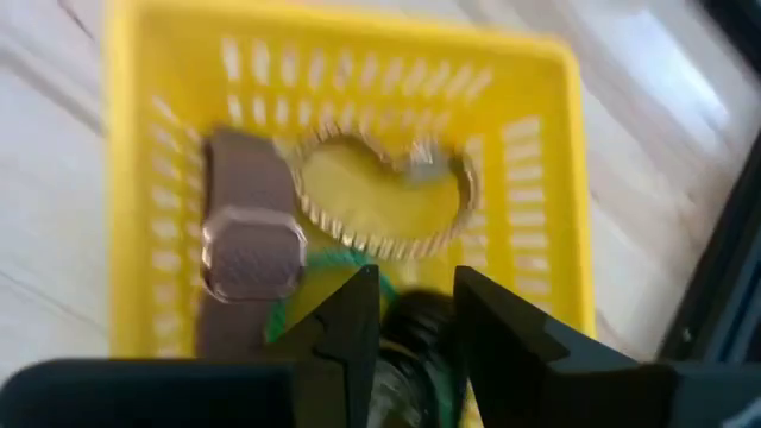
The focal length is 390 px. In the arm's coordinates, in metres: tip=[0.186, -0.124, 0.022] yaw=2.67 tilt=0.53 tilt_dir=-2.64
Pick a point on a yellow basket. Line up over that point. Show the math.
Yellow basket: at (522, 143)
Where the gripper would land: (412, 280)
Gap right in the picture: about 0.036 m
Gap up in the picture: about 0.043 m
Picture right, in the arm's axes = (cos(yaw), sin(yaw)) = (cos(2.67), sin(2.67)) = (-0.891, 0.454)
Picture up, in the arm's axes = (-sin(yaw), cos(yaw)) = (-0.454, -0.891)
Move = gap right * picture right + gap up * picture up = 0.036 * (-0.891, 0.454) + 0.043 * (-0.454, -0.891) = (-0.052, -0.022) m
Goal = tip + move = (0.186, -0.124) + (-0.052, -0.022) = (0.134, -0.146) m
Length of the move = sqrt((-0.052)^2 + (-0.022)^2) = 0.056 m
Lined up before the move (within 0.02 m)? 0.056 >= 0.02, so no
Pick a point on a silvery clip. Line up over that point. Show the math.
Silvery clip: at (247, 256)
Where the gripper would land: (412, 280)
Gap right in the picture: about -0.046 m
Gap up in the picture: about 0.008 m
Picture right, in the arm's axes = (cos(yaw), sin(yaw)) = (cos(2.67), sin(2.67)) = (-0.891, 0.454)
Picture up, in the arm's axes = (-sin(yaw), cos(yaw)) = (-0.454, -0.891)
Move = gap right * picture right + gap up * picture up = -0.046 * (-0.891, 0.454) + 0.008 * (-0.454, -0.891) = (0.037, -0.028) m
Goal = tip + move = (0.186, -0.124) + (0.037, -0.028) = (0.223, -0.152) m
Length of the move = sqrt(0.037^2 + (-0.028)^2) = 0.046 m
Lined up before the move (within 0.02 m)? 0.046 >= 0.02, so no
